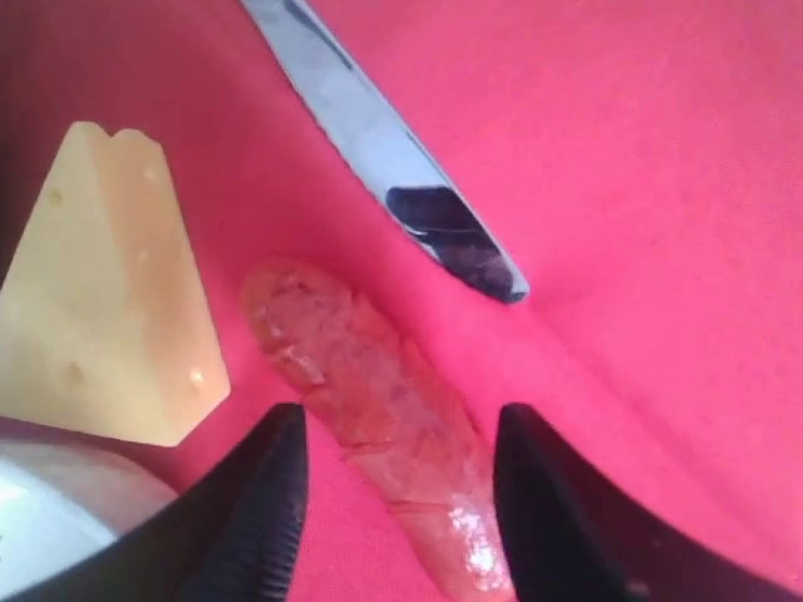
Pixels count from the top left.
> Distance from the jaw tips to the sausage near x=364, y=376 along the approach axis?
0.017 m ahead.
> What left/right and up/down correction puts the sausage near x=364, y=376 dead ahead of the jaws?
Jog 0.007 m to the left and 0.004 m up.
